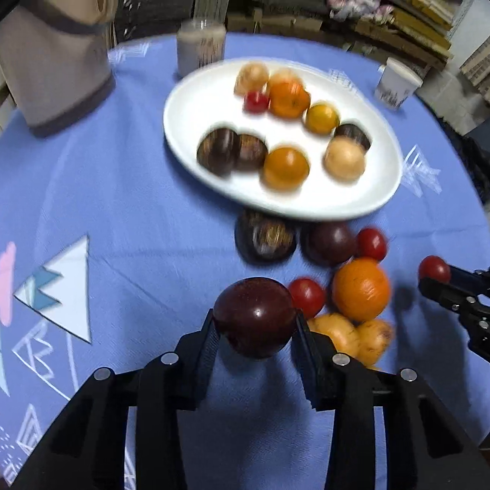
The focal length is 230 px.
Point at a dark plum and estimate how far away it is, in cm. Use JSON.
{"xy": [255, 317], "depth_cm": 10.5}
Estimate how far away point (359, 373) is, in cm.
6.4
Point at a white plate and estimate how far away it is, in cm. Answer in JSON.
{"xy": [195, 113], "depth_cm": 20.8}
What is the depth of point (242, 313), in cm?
10.5
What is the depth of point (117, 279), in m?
0.160
